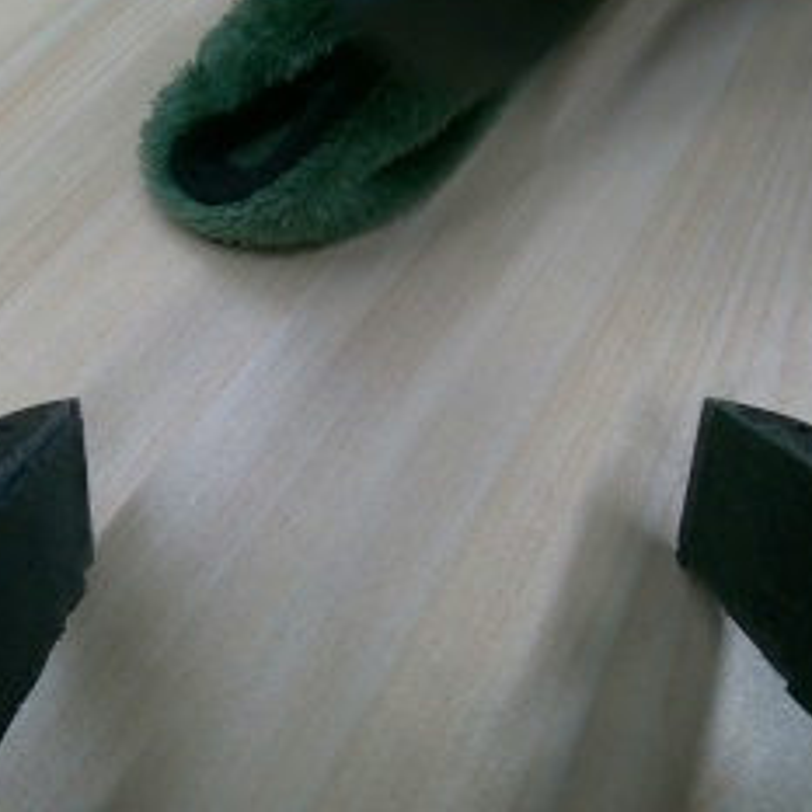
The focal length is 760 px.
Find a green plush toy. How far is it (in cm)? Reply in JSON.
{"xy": [301, 144], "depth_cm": 12.1}
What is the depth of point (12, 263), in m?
0.129
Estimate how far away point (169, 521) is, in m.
0.108
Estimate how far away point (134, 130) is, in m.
0.143
